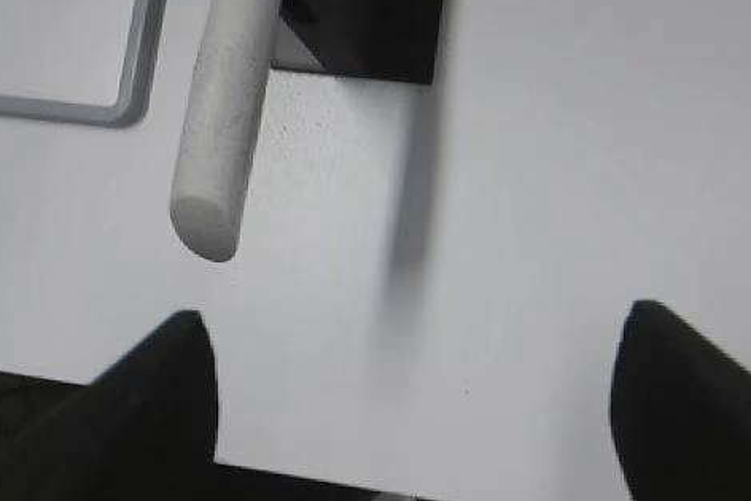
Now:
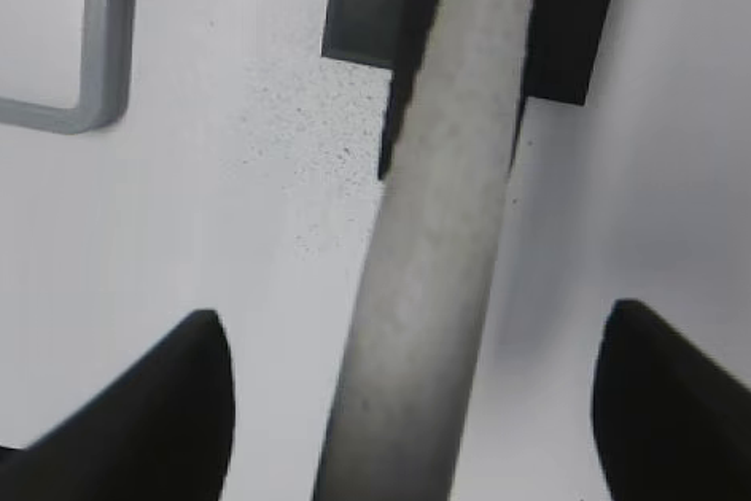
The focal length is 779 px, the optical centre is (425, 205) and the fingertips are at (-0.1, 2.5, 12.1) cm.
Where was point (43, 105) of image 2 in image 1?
[93, 105]
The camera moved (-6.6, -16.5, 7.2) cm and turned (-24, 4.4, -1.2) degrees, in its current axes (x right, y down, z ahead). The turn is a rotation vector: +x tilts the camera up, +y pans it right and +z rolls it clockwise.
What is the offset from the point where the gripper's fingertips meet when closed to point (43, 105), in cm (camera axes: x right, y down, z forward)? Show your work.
In image 1: (93, 105)
Lens distortion: small
With the camera's turn undone = (93, 105) rotated by (24, -4.4, 1.2) degrees = (-38, -292)
Shift in y = -292 - 105 = -397 px
Pixels from centre = -292 - 205 = -497 px
Depth = (focal length * move down - pixels from centre * move ahead) / shift = (779 * (-16.5) - (-497) * 7.2) / (-397) = (-12853.5 - (-3578.4)) / (-397) = -9275.1 / (-397) = 23.4 cm
Right of the camera = (x - centre x) * depth / focal length = (43 - 425) * 23.4 / 779 = -11.5 cm
Down from the camera = (y - centre y) * depth / focal length = (105 - 205) * 23.4 / 779 = -3.0 cm
Offset = (right, down, depth) - fingertips = (-11.5, -3.0, 23.4) - (-0.1, 2.5, 12.1) = (-11.4, -5.5, 11.3) cm
If I closed now, would that point be between the fingertips? no
